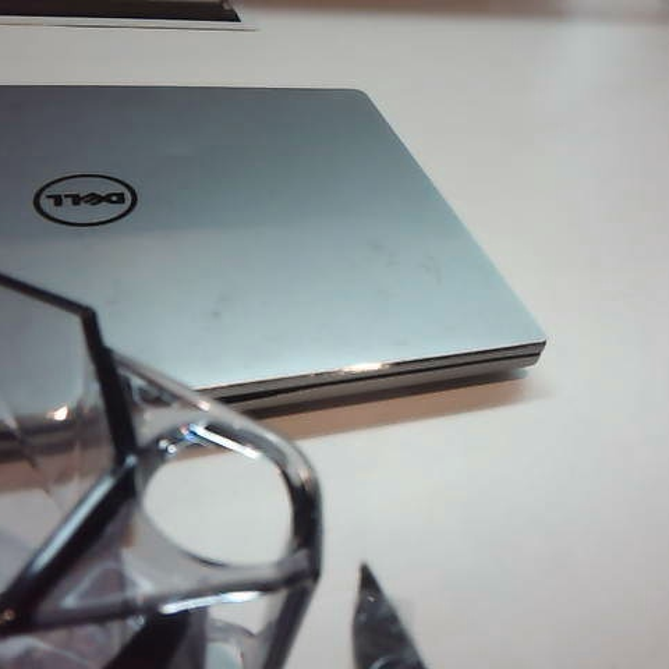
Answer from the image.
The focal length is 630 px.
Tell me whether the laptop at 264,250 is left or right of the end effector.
left

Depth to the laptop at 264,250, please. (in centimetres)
25.5cm

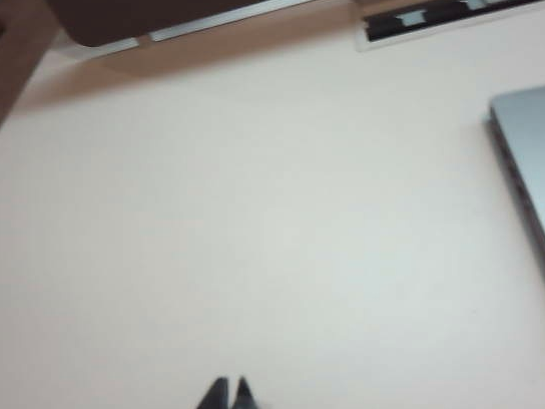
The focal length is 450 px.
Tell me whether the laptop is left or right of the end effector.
right

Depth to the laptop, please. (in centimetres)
36.1cm

